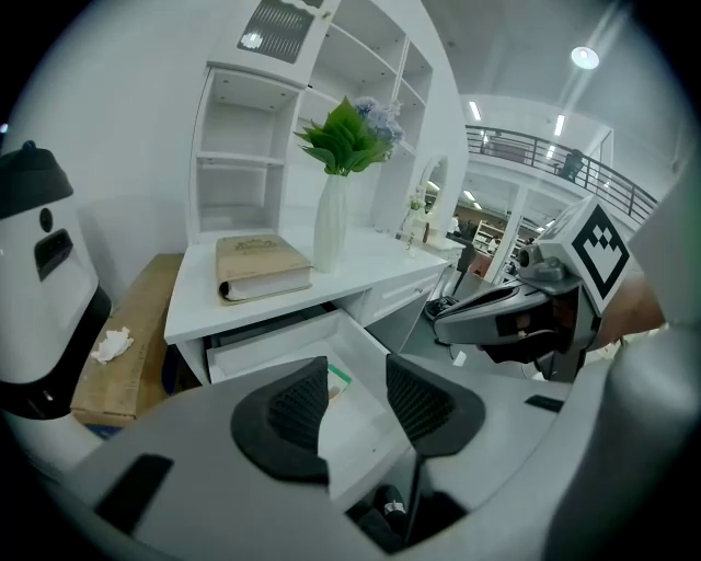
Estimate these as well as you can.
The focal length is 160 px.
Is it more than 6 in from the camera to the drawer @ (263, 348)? yep
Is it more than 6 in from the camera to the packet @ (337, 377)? yep
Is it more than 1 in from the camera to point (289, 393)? yep
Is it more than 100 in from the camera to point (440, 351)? nope
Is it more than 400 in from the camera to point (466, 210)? nope
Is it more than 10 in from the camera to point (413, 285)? yep
